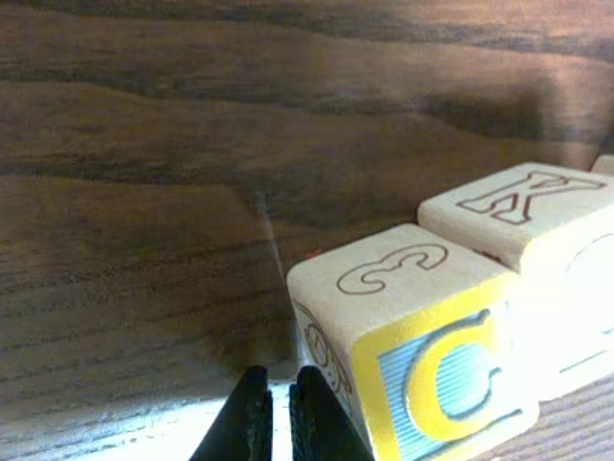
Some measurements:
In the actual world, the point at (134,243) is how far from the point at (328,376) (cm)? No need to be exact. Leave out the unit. 4
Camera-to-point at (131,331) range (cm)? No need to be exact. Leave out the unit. 9
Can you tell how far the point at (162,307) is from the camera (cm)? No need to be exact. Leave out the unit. 9
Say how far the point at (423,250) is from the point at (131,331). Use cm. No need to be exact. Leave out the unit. 5
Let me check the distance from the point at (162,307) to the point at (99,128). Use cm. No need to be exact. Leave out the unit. 3
